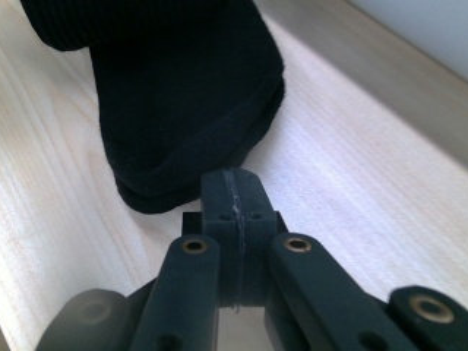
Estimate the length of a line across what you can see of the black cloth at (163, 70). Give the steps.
True size ≈ 7.9 cm
Endpoints: (100, 104), (260, 20)
Size in the image = sqrt((260 - 100)^2 + (104 - 20)^2) = 181 px
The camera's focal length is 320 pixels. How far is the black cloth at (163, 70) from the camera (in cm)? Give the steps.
Depth = focal length * true size / size in the image = 320 * 7.9 / 181 = 14.0 cm
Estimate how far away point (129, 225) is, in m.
0.133
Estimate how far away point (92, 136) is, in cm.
14.8
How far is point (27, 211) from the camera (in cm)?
14.4
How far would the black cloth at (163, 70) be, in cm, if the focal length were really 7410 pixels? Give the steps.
Depth = focal length * true size / size in the image = 7410 * 7.9 / 181 = 323.4 cm
